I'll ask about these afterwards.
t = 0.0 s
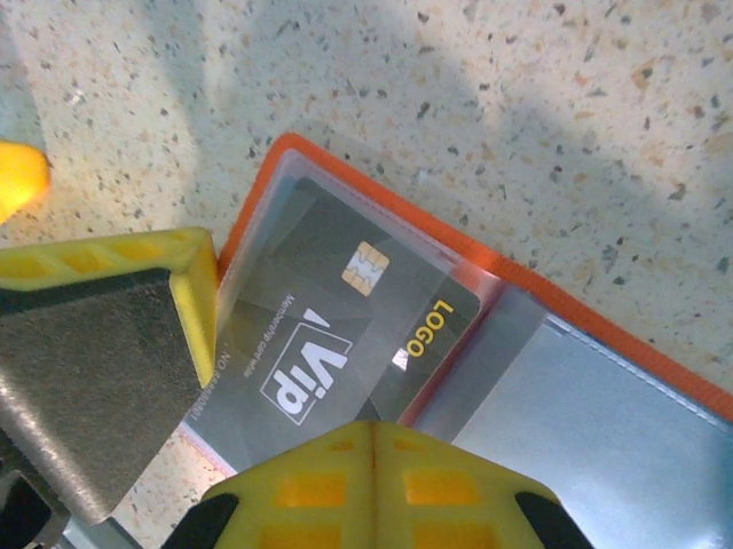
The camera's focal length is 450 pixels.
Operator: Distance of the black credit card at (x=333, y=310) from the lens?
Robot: approximately 4.6 in
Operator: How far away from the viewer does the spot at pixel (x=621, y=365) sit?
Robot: approximately 3.7 in
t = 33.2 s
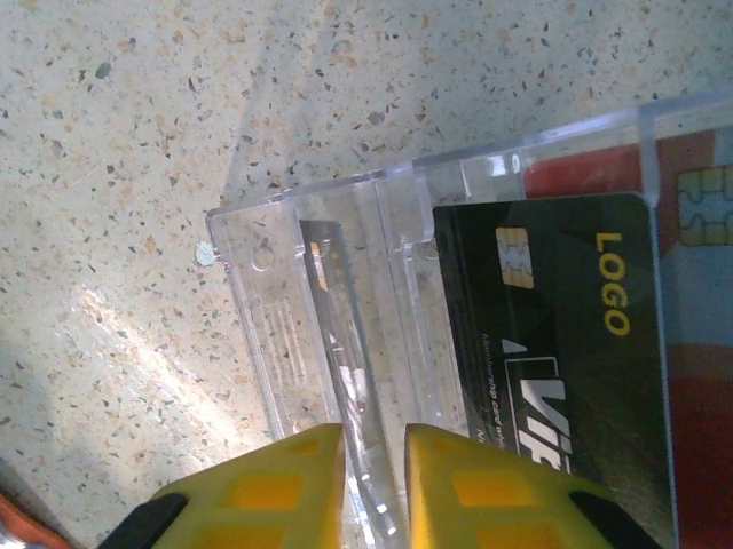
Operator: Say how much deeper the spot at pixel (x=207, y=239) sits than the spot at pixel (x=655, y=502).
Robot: approximately 3.0 in
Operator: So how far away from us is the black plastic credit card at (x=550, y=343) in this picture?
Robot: approximately 3.2 in
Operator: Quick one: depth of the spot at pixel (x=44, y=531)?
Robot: approximately 6.4 in
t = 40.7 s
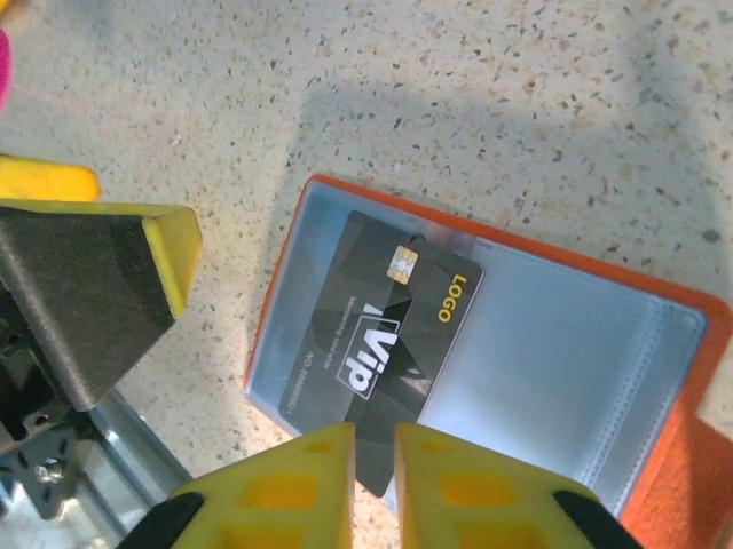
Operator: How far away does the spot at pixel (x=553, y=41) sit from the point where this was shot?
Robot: approximately 5.5 in
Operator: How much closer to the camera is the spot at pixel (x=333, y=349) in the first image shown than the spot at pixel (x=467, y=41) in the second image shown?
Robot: 0.9 in
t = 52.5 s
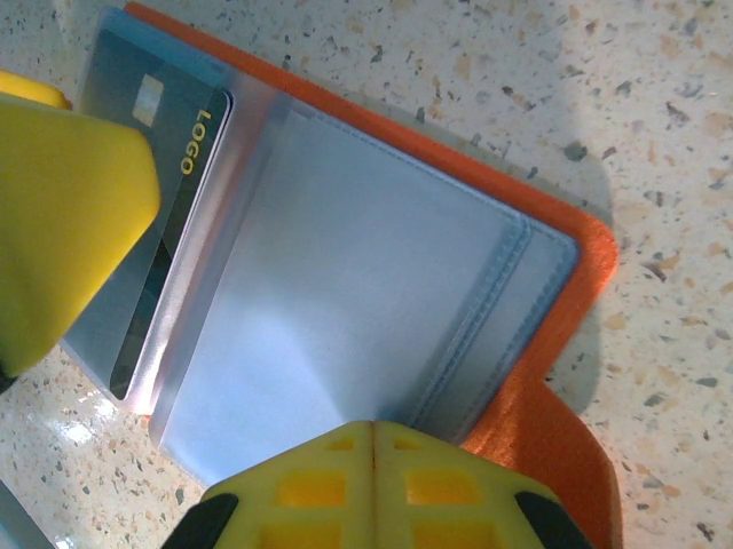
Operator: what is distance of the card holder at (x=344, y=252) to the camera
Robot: approximately 3.7 in
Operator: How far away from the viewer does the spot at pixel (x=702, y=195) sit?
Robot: approximately 2.8 in
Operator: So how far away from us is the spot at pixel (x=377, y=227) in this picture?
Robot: approximately 3.5 in
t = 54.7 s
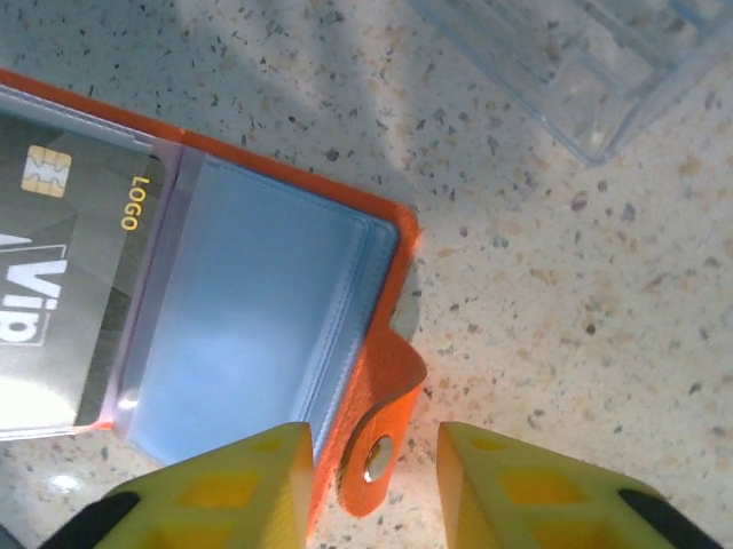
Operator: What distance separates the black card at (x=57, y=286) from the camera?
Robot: approximately 4.7 in
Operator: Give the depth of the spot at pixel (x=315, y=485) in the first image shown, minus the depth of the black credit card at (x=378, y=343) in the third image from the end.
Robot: -3.4 in
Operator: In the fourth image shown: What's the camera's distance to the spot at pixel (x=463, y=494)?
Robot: approximately 2.8 in
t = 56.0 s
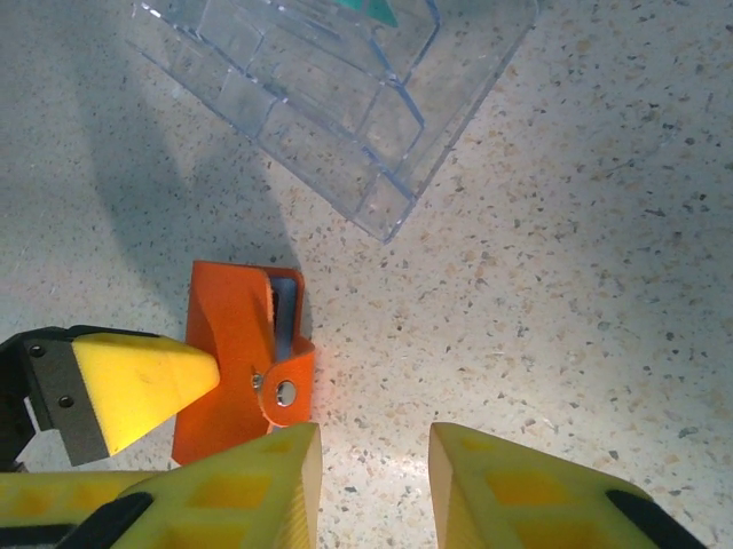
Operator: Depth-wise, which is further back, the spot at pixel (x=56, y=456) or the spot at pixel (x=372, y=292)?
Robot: the spot at pixel (x=56, y=456)
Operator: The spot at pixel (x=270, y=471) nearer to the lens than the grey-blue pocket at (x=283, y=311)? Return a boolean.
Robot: true
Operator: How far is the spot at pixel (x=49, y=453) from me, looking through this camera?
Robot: approximately 12.9 in
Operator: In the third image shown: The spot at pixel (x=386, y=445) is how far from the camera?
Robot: approximately 6.1 in
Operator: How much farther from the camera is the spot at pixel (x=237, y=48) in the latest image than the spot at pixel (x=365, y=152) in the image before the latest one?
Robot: 5.1 in
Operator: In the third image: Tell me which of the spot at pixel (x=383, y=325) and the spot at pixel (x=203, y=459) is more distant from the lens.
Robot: the spot at pixel (x=203, y=459)
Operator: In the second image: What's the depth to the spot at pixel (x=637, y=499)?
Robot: approximately 3.0 in
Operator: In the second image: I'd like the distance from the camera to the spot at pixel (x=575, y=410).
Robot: approximately 3.2 in
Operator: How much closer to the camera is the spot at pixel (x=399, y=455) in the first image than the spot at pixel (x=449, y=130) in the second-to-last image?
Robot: 1.3 in
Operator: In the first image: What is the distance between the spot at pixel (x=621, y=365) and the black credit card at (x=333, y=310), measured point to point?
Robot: approximately 2.7 in
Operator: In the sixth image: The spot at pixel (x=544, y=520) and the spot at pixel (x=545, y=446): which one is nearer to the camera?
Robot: the spot at pixel (x=544, y=520)
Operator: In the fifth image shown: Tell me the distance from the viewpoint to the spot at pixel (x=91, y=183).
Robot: approximately 4.5 in
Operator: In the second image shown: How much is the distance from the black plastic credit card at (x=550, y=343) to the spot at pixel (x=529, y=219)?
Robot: approximately 0.9 in
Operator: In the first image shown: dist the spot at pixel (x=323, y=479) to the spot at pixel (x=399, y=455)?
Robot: approximately 0.5 in
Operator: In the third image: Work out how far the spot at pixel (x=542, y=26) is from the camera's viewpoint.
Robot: approximately 5.6 in
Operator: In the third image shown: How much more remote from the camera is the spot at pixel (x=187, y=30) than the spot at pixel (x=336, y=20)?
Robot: approximately 1.9 in
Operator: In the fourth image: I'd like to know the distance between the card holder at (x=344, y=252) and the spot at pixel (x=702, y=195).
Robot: approximately 2.5 in
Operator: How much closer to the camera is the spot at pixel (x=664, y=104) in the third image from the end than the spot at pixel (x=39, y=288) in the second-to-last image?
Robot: 1.8 in
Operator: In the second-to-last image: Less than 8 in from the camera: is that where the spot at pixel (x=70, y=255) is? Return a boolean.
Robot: true
